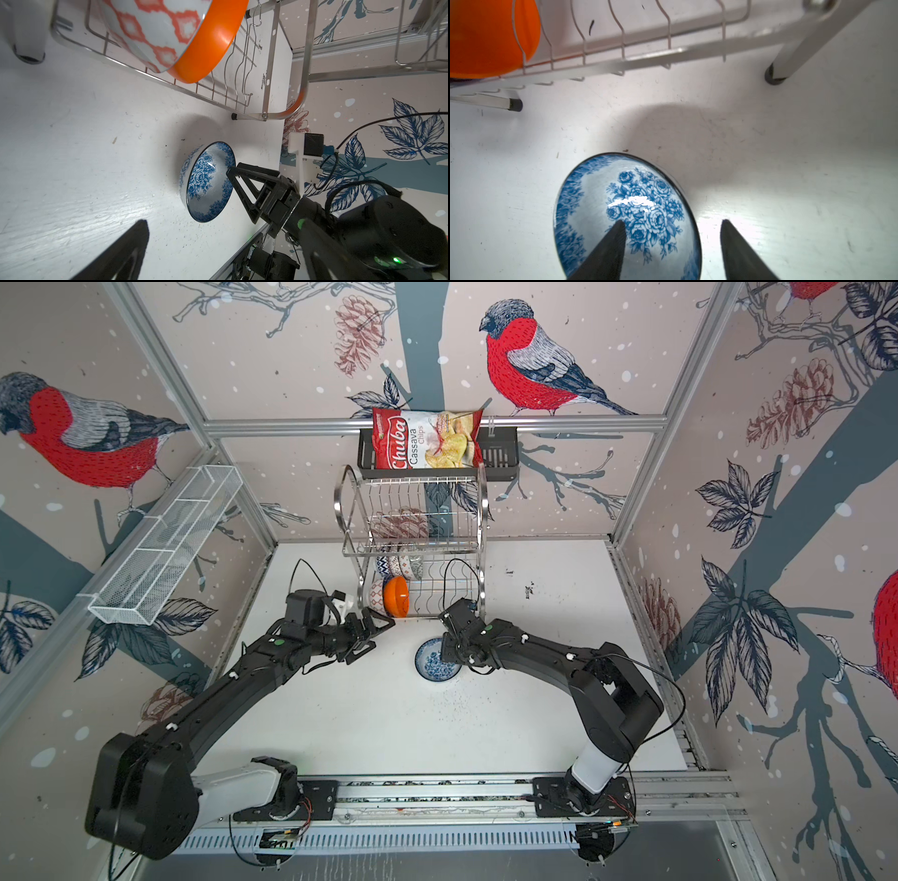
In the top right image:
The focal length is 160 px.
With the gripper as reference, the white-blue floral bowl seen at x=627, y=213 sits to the left.
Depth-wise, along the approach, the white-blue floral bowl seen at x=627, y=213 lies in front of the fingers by 49 millimetres.
